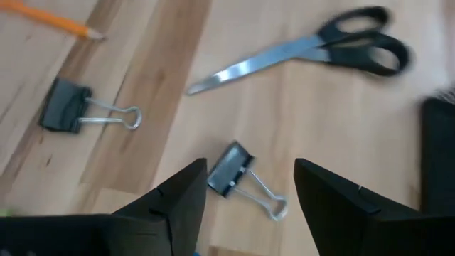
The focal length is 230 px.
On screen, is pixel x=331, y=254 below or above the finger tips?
below

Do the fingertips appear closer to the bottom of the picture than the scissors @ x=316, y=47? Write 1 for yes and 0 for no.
1

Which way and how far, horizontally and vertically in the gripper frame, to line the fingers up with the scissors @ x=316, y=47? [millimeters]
62mm right, 51mm up

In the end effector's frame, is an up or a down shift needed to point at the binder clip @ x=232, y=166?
down

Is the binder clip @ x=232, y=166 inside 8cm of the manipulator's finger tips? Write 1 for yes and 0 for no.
1

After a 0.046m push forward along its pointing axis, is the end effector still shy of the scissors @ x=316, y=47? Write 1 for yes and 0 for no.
1

